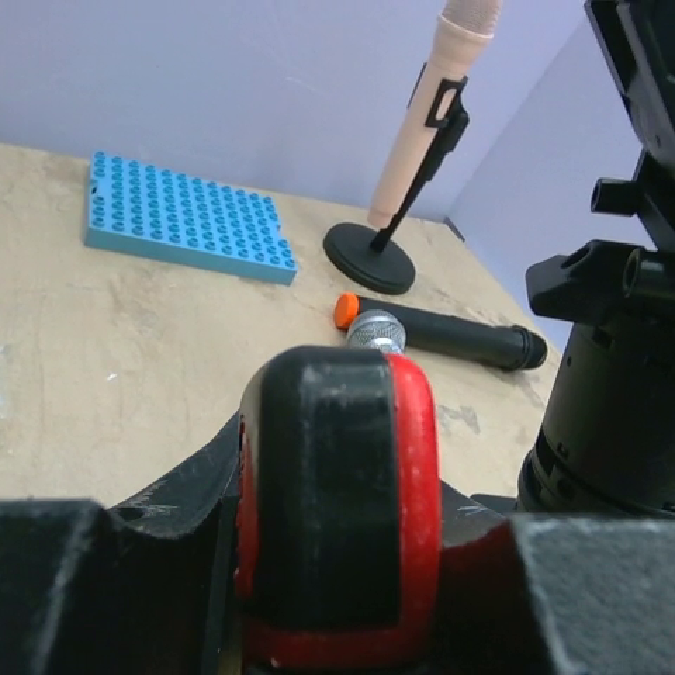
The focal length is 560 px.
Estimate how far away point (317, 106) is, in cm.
66.0
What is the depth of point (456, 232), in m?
0.880
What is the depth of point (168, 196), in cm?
52.2
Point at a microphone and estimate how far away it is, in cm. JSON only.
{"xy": [509, 348], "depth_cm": 56.8}
